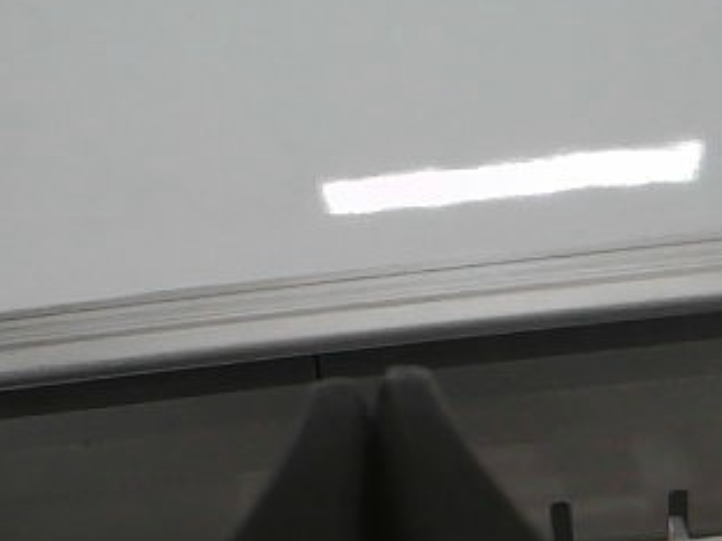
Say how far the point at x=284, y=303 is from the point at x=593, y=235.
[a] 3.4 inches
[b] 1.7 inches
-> [a] 3.4 inches
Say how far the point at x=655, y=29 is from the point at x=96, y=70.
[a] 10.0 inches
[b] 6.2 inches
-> [b] 6.2 inches
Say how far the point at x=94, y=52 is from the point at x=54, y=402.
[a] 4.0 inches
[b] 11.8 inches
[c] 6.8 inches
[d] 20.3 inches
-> [a] 4.0 inches
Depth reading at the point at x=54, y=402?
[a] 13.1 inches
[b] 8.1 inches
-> [a] 13.1 inches
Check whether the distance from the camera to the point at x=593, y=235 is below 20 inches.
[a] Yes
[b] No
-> [a] Yes
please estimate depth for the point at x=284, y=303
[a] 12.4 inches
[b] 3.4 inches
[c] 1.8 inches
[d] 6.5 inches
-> [a] 12.4 inches
